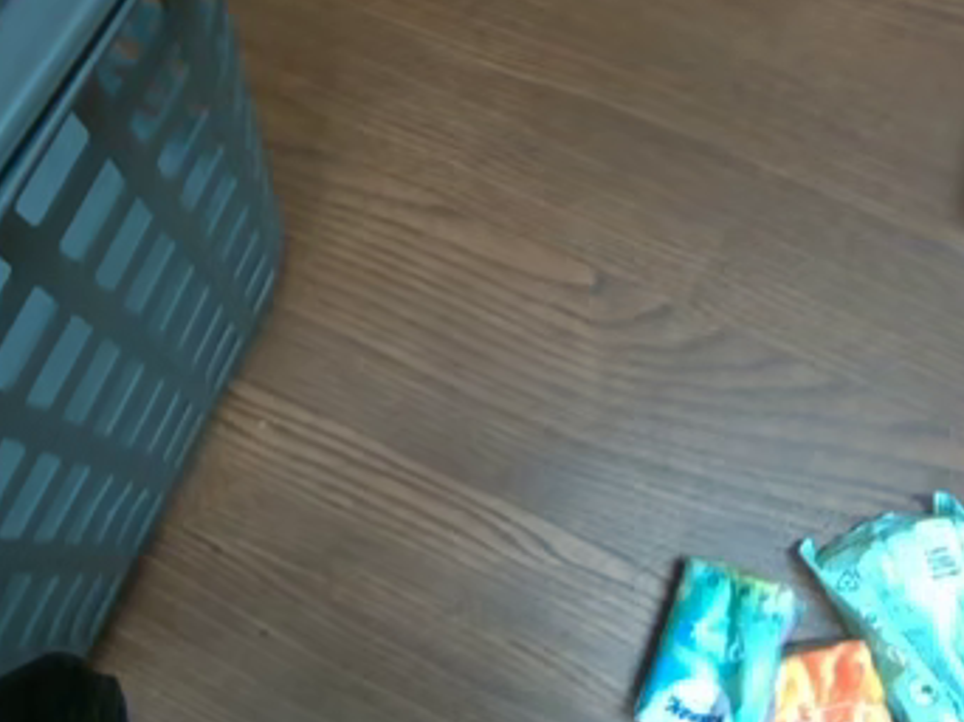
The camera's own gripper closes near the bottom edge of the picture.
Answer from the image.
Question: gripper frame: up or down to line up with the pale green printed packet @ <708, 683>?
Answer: down

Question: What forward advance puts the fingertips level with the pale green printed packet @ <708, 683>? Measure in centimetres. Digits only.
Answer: 21.9

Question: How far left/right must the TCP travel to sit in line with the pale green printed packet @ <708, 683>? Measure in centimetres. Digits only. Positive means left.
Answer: -6.8

